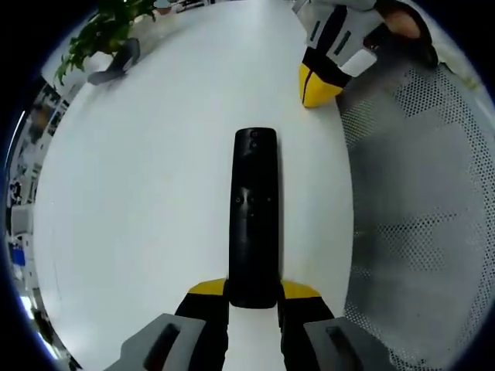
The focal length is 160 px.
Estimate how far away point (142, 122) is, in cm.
16.2
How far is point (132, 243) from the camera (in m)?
0.129
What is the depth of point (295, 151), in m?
0.142
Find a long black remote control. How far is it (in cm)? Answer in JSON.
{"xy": [253, 286], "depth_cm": 9.8}
